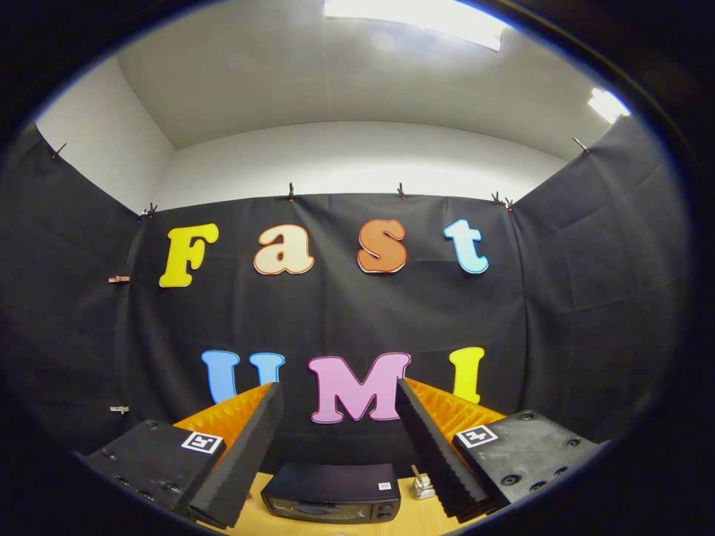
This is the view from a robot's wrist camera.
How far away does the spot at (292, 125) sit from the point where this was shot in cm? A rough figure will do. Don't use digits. one hundred seventy-seven centimetres
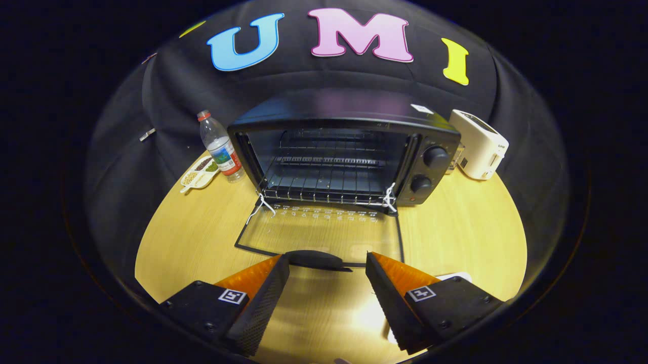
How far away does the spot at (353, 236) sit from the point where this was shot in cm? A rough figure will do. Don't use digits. twenty-six centimetres
